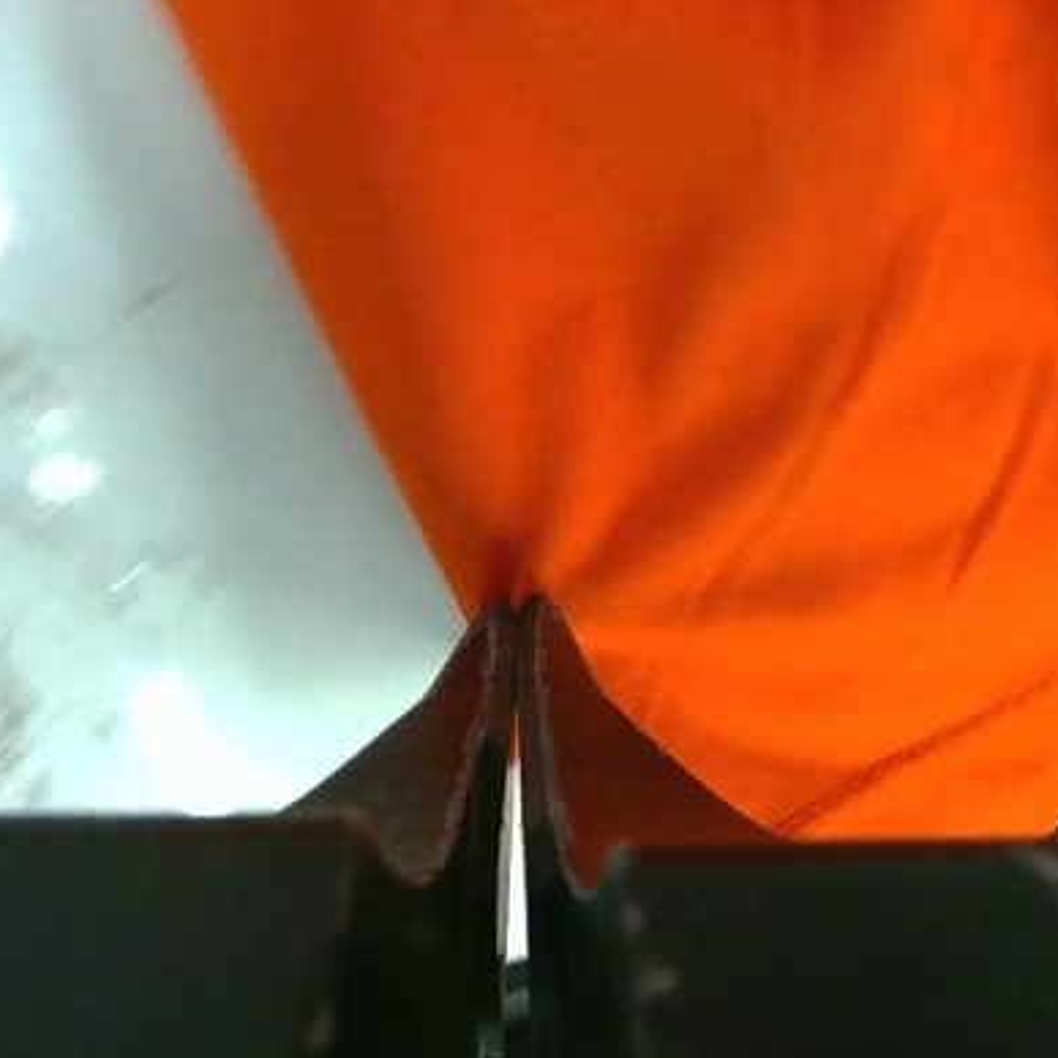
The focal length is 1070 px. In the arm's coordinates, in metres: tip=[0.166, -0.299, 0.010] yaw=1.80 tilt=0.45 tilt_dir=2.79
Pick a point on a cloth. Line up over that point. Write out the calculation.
Cloth: pixel (833, 252)
Going straight down, the gripper lands at: (512, 632)
Offset right in the image ≈ 0.040 m
Offset up in the image ≈ 0.052 m
Image right, in the arm's axes = (cos(yaw), sin(yaw)) = (cos(1.80), sin(1.80)) = (-0.227, 0.974)
Image up, in the arm's axes = (-sin(yaw), cos(yaw)) = (-0.974, -0.227)
Move = offset right · image right + offset up · image up = 0.040 · (-0.227, 0.974) + 0.052 · (-0.974, -0.227) = (-0.060, 0.027) m
New position = tip + move = (0.166, -0.299) + (-0.060, 0.027) = (0.106, -0.272) m
Length of the move = √((-0.060)² + 0.027²) = 0.066 m
Lined up to begin with (within 0.02 m)? 0.066 ≥ 0.02, so no
